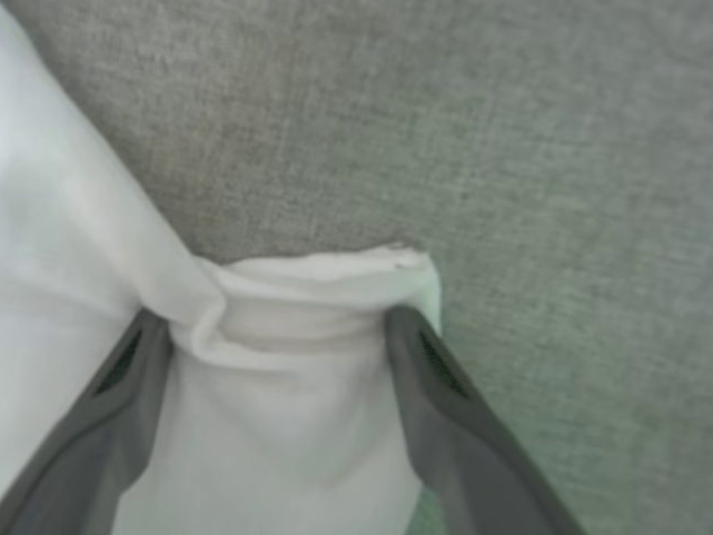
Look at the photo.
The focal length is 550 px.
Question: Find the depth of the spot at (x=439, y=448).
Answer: I'd say 0.080 m.

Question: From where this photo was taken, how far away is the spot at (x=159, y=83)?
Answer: Roughly 0.096 m.

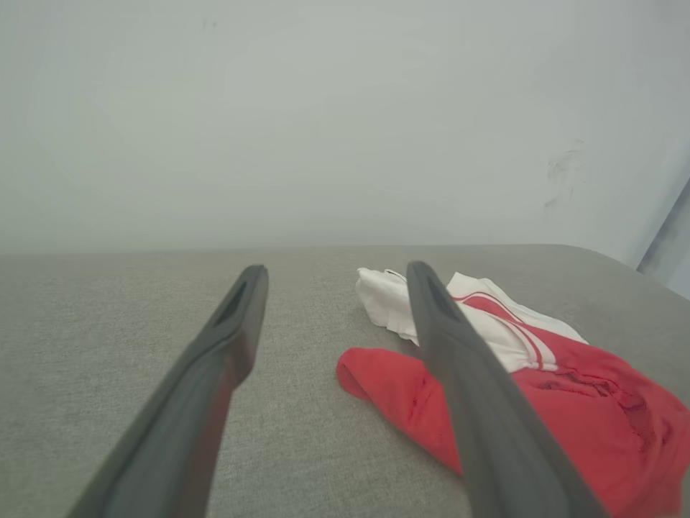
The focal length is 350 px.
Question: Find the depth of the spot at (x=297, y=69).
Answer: I'd say 0.510 m.

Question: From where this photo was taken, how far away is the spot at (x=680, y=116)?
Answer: Roughly 0.841 m.

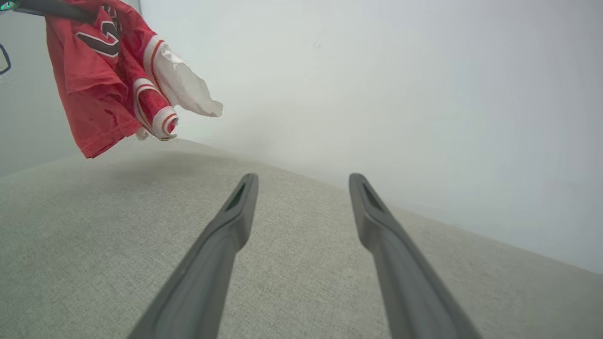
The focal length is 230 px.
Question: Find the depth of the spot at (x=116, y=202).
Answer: I'd say 0.328 m.

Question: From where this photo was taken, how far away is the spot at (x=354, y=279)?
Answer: Roughly 0.247 m.

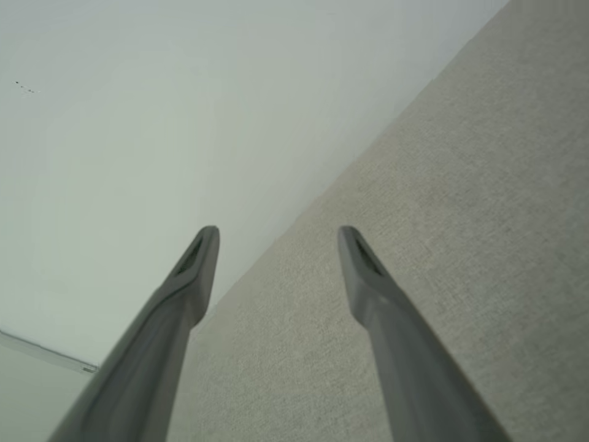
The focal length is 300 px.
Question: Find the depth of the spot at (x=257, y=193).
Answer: I'd say 0.639 m.

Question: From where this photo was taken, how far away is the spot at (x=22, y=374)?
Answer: Roughly 0.776 m.

